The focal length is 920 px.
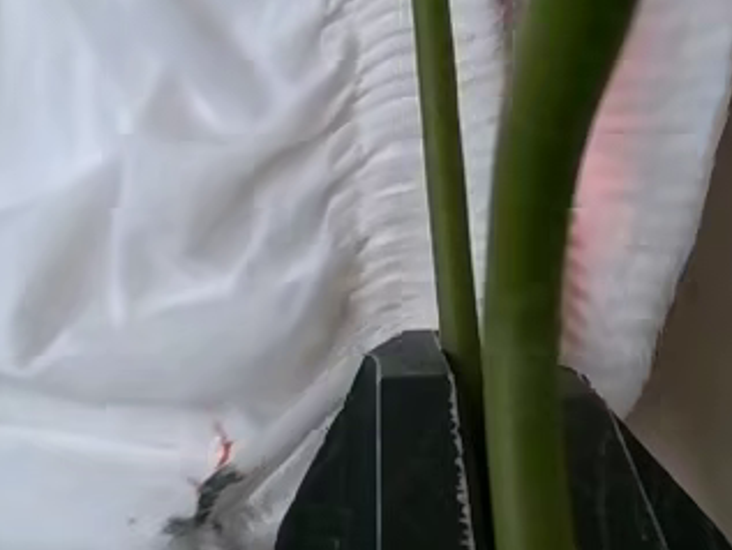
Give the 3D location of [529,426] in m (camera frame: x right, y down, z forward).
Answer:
(0.012, 0.011, 0.064)

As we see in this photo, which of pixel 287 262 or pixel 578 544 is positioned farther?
pixel 287 262

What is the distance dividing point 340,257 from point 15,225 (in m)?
0.11

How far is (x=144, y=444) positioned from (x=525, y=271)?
0.426 ft

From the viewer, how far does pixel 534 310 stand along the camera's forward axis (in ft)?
0.21

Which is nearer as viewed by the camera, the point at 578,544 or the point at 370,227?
the point at 578,544

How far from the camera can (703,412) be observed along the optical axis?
0.365 ft

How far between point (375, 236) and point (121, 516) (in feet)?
0.29

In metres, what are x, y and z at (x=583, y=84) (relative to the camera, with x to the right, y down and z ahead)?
(0.014, -0.013, 0.061)

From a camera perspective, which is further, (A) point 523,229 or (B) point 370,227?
(B) point 370,227

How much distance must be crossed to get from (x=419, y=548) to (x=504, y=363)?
0.047 ft

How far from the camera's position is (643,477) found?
68 mm

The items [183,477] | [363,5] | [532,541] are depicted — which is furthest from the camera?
[183,477]

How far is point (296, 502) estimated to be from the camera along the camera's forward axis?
68 mm

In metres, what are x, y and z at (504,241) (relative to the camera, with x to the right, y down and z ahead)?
(0.010, -0.002, 0.065)

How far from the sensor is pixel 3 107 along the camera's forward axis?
21.7cm

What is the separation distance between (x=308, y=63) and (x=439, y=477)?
8.4 cm

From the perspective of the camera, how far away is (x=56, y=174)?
0.655ft

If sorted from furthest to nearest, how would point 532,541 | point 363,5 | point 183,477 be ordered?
point 183,477
point 363,5
point 532,541

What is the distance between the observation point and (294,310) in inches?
5.48

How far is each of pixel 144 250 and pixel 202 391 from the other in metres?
0.03

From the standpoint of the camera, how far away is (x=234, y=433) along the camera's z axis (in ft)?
0.52

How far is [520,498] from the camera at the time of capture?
62 mm
